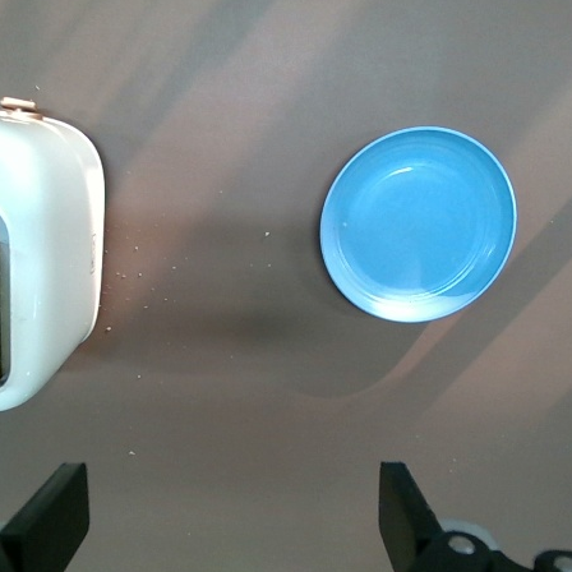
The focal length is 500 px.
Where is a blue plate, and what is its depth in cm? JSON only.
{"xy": [418, 222], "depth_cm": 51.4}
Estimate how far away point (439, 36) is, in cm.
46.8
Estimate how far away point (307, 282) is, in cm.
53.2
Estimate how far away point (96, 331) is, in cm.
53.5
